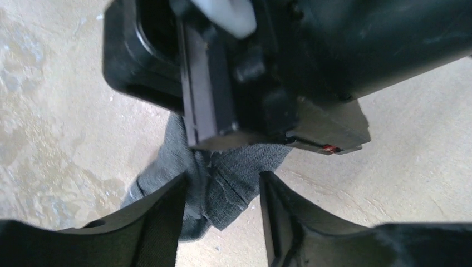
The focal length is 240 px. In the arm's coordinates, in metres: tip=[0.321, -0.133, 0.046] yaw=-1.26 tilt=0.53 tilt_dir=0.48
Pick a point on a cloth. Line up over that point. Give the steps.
Cloth: pixel (221, 172)
Going straight down, the gripper lands at: (228, 171)
Error right in the picture ≈ -0.004 m
Error up in the picture ≈ -0.001 m
Picture right, in the arm's axes = (cos(yaw), sin(yaw)) = (cos(-1.26), sin(-1.26)) = (0.306, -0.952)
Picture up, in the arm's axes = (-sin(yaw), cos(yaw)) = (0.952, 0.306)
Move = error right · picture right + error up · picture up = -0.004 · (0.306, -0.952) + (-0.001) · (0.952, 0.306) = (-0.002, 0.004) m
Goal = tip + move = (0.321, -0.133) + (-0.002, 0.004) = (0.319, -0.129) m
Distance to move = √((-0.002)² + 0.004²) = 0.004 m
Lined up before the move (within 0.02 m)? 0.004 < 0.02, so yes
